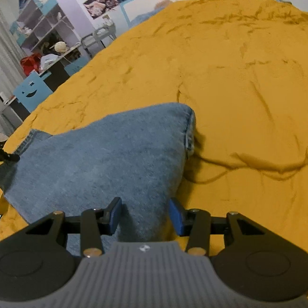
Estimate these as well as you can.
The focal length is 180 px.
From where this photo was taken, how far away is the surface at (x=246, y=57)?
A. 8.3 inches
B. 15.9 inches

B. 15.9 inches

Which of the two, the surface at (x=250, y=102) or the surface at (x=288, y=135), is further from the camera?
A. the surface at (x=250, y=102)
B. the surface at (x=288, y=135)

A. the surface at (x=250, y=102)

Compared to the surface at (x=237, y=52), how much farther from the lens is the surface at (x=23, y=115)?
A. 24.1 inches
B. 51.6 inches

B. 51.6 inches

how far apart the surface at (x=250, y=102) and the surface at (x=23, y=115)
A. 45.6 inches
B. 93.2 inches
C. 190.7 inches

B. 93.2 inches

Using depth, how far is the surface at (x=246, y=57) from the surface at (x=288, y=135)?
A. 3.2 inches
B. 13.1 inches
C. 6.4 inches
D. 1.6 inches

B. 13.1 inches

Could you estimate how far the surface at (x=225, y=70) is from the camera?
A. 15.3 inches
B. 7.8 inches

A. 15.3 inches

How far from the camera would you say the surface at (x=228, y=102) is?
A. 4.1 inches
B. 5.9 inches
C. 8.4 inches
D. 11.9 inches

D. 11.9 inches

